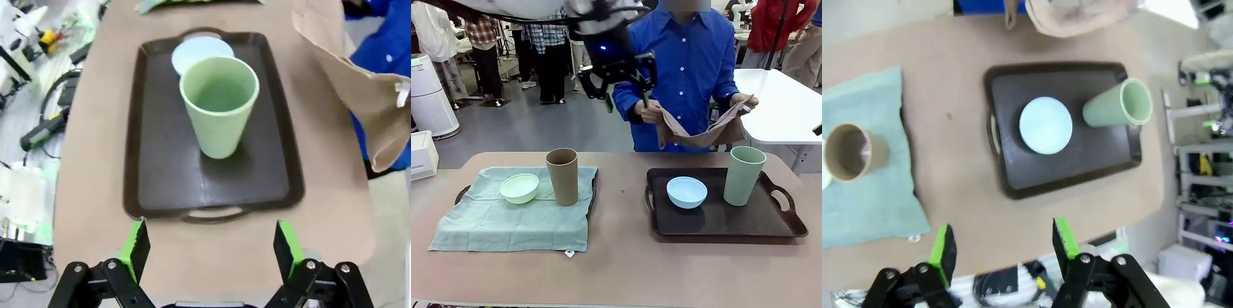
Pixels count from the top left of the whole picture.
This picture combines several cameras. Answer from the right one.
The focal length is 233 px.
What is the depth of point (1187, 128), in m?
1.909
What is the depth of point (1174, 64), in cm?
186.7
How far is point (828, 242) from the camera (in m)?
0.378
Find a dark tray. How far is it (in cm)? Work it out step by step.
Location: (1092, 160)
Endpoints: (1046, 62), (1078, 183)
Size in the image = sqrt((1078 - 1046)^2 + (183 - 62)^2) = 125 px
True size: about 29.0 cm
Depth = focal length * true size / size in the image = 233 * 29.0 / 125 = 54.1 cm
